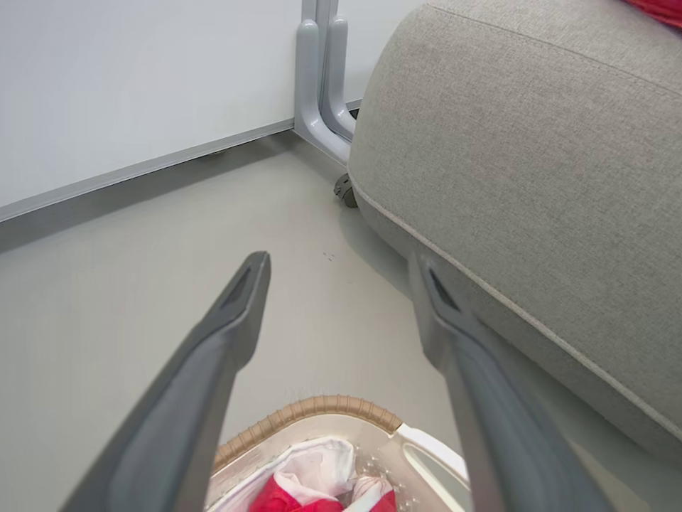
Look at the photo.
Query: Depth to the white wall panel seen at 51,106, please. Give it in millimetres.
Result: I'd say 357 mm.
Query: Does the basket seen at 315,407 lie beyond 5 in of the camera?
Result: Yes.
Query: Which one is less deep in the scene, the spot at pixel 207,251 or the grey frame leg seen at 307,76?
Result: It's the spot at pixel 207,251.
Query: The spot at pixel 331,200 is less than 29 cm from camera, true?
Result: No.
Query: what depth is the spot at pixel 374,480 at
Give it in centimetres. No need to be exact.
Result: Close to 24 cm.
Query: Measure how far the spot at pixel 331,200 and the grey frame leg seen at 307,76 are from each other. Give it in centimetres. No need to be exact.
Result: About 21 cm.
